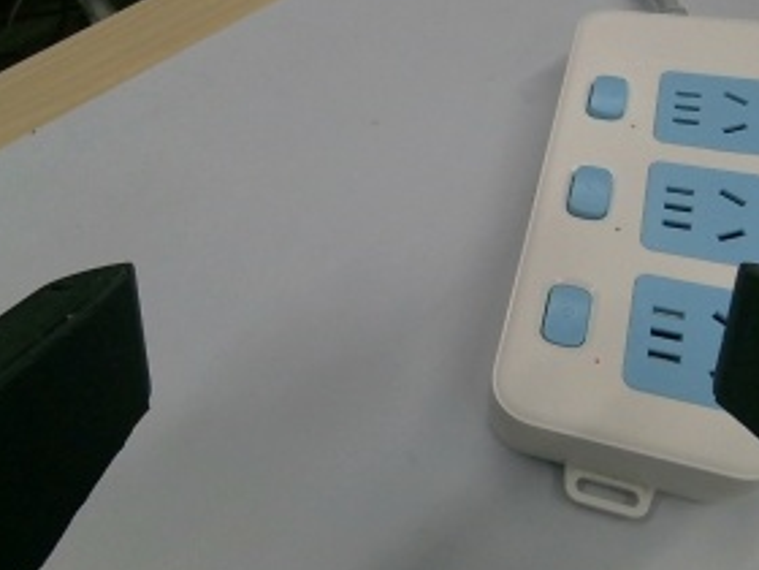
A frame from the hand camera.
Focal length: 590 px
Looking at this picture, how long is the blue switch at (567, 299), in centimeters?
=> about 1.7 cm
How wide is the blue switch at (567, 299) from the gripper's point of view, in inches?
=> about 0.5 in
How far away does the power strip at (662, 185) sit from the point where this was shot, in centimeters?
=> about 17.7 cm
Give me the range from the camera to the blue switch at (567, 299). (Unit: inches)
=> about 6.3 in
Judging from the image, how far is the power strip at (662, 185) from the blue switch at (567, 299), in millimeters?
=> about 51 mm
